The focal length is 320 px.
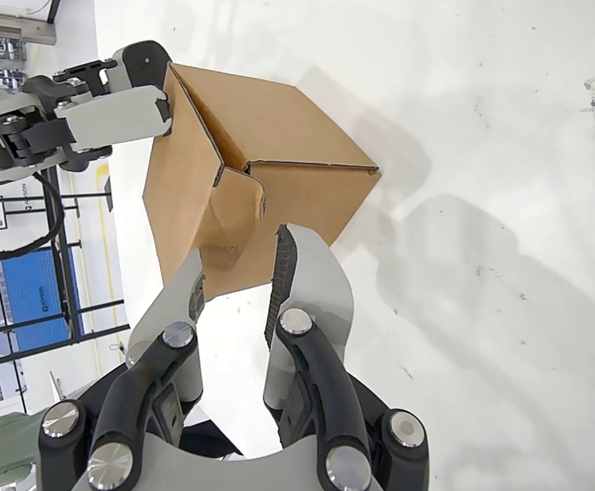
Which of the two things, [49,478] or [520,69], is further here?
[520,69]

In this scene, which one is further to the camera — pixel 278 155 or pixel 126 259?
pixel 126 259

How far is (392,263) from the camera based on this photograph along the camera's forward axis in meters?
0.165

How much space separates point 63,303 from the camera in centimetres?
124.7

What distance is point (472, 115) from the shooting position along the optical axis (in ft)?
0.429

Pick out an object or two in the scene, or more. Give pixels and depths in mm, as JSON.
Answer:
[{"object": "carton", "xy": [263, 167], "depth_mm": 117}]

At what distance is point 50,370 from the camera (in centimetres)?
340.5

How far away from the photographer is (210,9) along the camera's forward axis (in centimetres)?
23.7

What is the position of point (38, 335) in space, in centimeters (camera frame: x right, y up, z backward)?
(-197.4, -70.0, -216.9)

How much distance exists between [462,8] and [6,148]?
0.218m

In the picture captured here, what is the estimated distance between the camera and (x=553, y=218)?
0.119 metres

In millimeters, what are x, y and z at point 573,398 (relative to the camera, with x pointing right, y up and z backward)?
(98, -54, -121)

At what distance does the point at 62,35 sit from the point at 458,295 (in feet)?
15.638

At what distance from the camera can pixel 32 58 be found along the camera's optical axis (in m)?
3.591

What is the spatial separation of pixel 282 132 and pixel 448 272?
3.68 inches

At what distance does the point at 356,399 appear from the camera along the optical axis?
71 mm

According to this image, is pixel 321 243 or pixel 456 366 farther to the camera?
pixel 456 366

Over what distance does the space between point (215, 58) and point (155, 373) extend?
0.249 meters
